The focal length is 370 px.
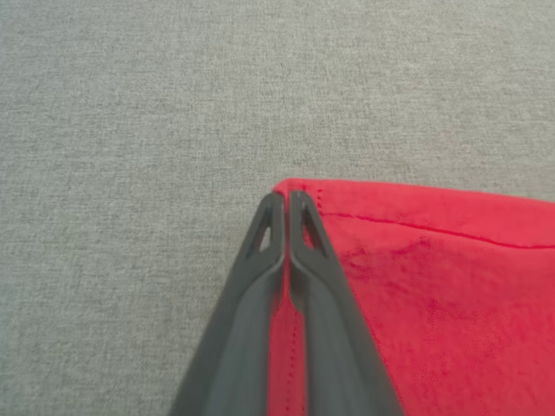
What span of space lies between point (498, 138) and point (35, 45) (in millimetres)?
236

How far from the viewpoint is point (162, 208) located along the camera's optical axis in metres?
0.147

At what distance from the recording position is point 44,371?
0.408ft

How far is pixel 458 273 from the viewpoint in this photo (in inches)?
5.10

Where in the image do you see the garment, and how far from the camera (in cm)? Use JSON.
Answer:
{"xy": [508, 316], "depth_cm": 12.7}

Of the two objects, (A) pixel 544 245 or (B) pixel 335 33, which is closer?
(A) pixel 544 245

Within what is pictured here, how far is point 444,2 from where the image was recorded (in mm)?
210

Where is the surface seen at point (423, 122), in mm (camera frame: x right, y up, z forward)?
(67, 40, 168)

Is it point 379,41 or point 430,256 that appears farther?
point 379,41

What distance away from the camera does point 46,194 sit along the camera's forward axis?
14.9cm

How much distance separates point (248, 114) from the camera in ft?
0.545

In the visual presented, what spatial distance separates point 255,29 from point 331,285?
0.540 ft

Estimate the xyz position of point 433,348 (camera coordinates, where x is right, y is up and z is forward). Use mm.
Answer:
(51, -46, 123)

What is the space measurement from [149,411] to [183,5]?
198 millimetres

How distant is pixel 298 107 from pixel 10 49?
0.156m

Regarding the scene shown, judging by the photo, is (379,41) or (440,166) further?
(379,41)

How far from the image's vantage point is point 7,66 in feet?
0.584

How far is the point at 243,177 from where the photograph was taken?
15.3 centimetres
